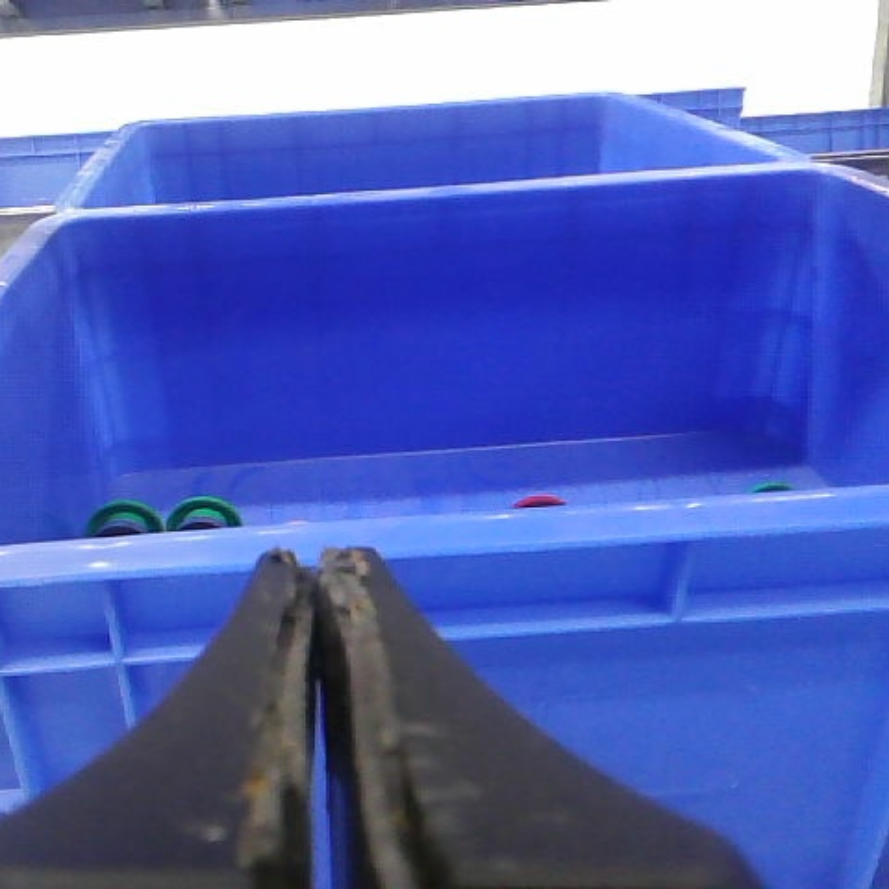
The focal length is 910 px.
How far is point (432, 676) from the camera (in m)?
0.083
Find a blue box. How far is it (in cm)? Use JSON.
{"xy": [280, 156], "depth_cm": 79.5}
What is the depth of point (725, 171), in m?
0.489
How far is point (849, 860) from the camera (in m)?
0.268
